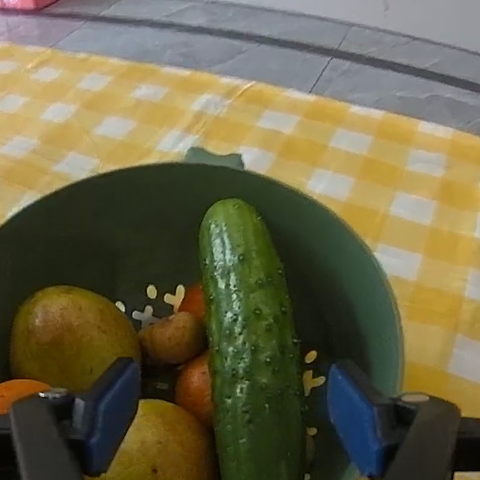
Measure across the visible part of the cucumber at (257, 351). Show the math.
Real size ≈ 3.7 cm
Edges: (208, 356), (300, 348)
Size in pixels = √((300 - 208)² + (356 - 348)²) = 92 px
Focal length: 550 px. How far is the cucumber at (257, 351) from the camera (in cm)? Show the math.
Depth = focal length × real size / size in pixels = 550 × 3.7 / 92 = 22.1 cm
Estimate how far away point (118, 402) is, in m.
0.11
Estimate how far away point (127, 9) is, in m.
1.66
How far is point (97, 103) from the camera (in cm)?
47.2
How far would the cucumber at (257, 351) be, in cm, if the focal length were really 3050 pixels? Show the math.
Depth = focal length × real size / size in pixels = 3050 × 3.7 / 92 = 122.7 cm
